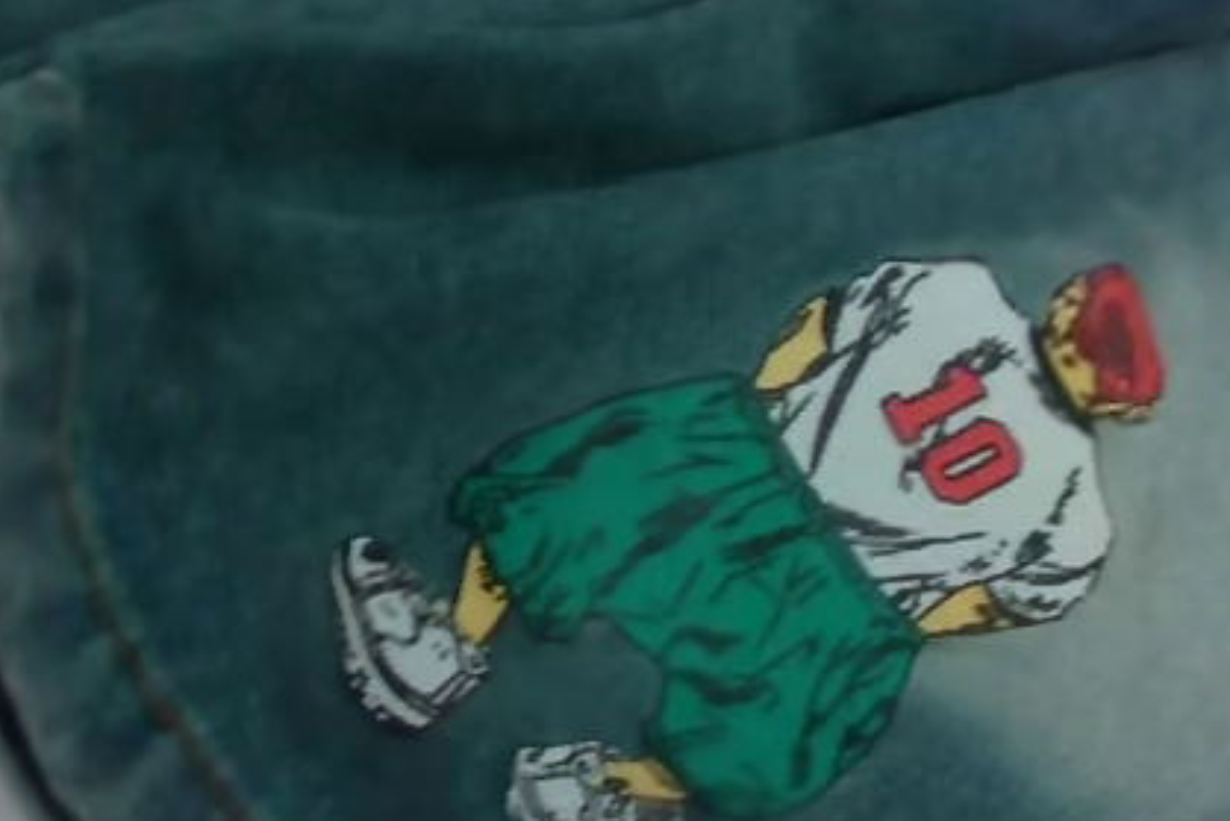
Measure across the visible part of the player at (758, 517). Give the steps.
Physical span: about 5.5 cm
Opposite edges: (694, 381), (867, 745)
Span in the image = sqrt((867 - 694)^2 + (745 - 381)^2) = 403 px
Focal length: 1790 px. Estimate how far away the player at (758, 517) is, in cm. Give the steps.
Depth = focal length * physical span / span in the image = 1790 * 5.5 / 403 = 24.4 cm
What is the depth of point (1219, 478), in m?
0.293
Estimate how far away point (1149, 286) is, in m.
0.299
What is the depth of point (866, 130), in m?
0.261
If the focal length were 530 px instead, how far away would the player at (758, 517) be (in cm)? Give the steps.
Depth = focal length * physical span / span in the image = 530 * 5.5 / 403 = 7.2 cm
